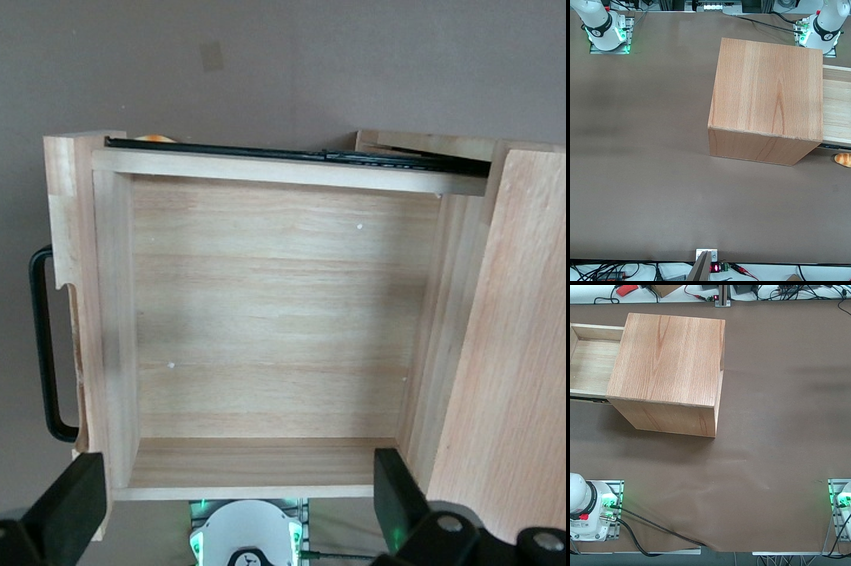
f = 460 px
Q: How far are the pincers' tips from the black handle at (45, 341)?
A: 246 mm.
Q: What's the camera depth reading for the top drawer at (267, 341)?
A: 428 mm.
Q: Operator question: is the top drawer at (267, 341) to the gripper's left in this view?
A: No.
